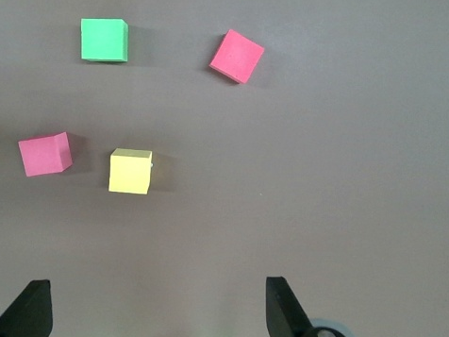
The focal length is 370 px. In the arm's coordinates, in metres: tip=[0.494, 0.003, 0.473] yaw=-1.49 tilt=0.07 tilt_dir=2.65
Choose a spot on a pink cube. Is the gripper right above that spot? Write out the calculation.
Pink cube: at (239, 55)
Where the gripper would land: (184, 138)
Error right in the image: about 0.085 m
Error up in the image: about 0.134 m
Image right, in the arm's axes = (cos(yaw), sin(yaw)) = (cos(-1.49), sin(-1.49)) = (0.081, -0.997)
Image up, in the arm's axes = (-sin(yaw), cos(yaw)) = (0.997, 0.081)
Move = error right * image right + error up * image up = 0.085 * (0.081, -0.997) + 0.134 * (0.997, 0.081) = (0.140, -0.074) m
Target = tip + move = (0.494, 0.003) + (0.140, -0.074) = (0.634, -0.071) m
Distance to move = sqrt(0.140^2 + (-0.074)^2) = 0.158 m
Lined up (within 0.02 m)? 0.158 >= 0.02, so no
